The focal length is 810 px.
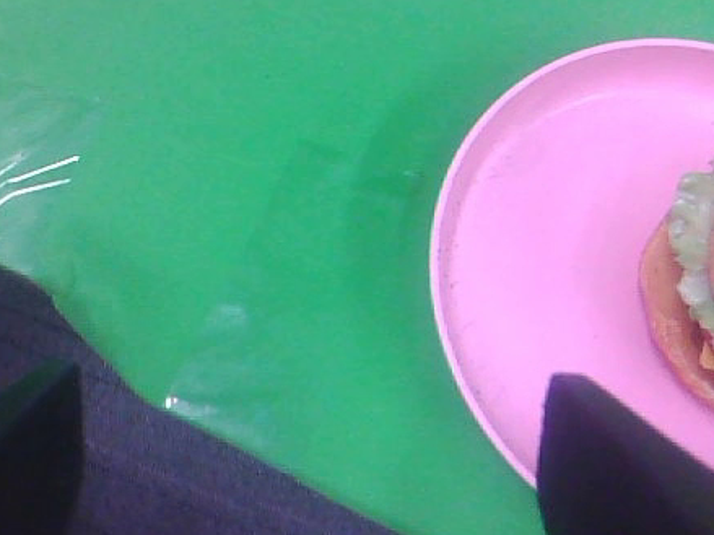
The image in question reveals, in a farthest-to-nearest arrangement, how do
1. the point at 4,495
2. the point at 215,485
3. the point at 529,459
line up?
the point at 215,485 > the point at 529,459 > the point at 4,495

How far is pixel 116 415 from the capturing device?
1029mm

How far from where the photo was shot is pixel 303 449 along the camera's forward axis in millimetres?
328

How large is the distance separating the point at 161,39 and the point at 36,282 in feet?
0.412

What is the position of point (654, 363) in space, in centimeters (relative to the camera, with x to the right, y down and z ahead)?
(12.0, 3.8, 34.0)

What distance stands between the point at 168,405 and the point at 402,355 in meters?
0.097

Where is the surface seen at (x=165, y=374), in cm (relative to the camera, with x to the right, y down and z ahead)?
(-7.8, 4.4, 33.2)

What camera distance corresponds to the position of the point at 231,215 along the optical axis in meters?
0.352

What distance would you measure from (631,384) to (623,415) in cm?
24.3

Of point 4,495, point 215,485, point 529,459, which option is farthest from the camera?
point 215,485

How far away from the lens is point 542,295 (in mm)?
345

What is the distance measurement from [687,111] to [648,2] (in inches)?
2.42

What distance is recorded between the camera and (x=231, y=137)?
1.188 feet

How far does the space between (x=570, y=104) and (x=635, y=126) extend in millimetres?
31

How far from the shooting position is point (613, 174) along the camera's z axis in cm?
36.1

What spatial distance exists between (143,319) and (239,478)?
0.717 metres

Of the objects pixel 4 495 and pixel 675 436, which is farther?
pixel 675 436

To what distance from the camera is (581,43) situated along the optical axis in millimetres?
384

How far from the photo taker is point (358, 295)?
1.134ft

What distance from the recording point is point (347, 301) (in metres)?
0.345

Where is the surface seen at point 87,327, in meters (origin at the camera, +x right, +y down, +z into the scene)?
(-0.112, 0.025, 0.337)

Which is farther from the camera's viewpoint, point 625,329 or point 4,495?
point 625,329

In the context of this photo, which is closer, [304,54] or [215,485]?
[304,54]
